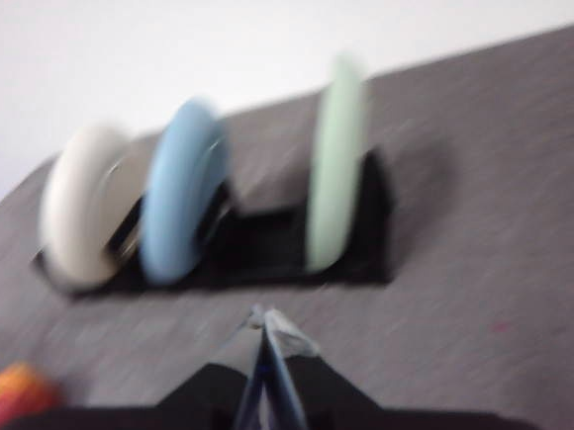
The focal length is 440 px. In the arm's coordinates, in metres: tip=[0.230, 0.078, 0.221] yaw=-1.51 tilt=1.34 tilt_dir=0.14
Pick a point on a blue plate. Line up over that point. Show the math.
Blue plate: pixel (188, 170)
Where the gripper would land: below the image
Offset right in the image: about -0.085 m
Offset up in the image: about 0.248 m
Image right, in the arm's axes = (cos(yaw), sin(yaw)) = (cos(-1.51), sin(-1.51)) = (0.061, -0.998)
Image up, in the arm's axes = (-sin(yaw), cos(yaw)) = (0.998, 0.061)
Move = offset right * image right + offset up * image up = -0.085 * (0.061, -0.998) + 0.248 * (0.998, 0.061) = (0.242, 0.100) m
Target = tip + move = (0.230, 0.078) + (0.242, 0.100) = (0.472, 0.178) m
Distance to move = sqrt(0.242^2 + 0.100^2) = 0.262 m
Lined up before the move (within 0.02 m)? 0.262 >= 0.02, so no
